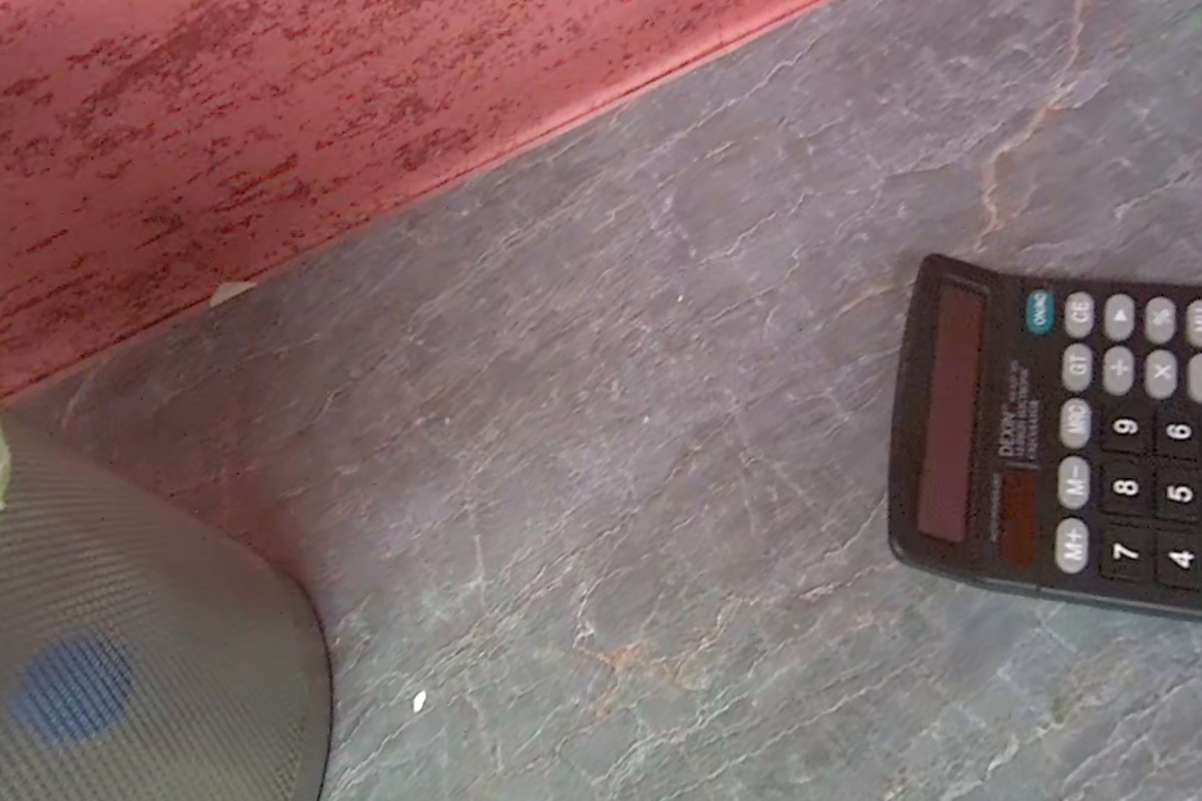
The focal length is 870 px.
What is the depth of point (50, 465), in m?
0.299
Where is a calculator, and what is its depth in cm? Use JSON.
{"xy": [1123, 444], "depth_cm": 30.2}
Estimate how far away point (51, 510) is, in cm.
28.4
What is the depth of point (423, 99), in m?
0.498
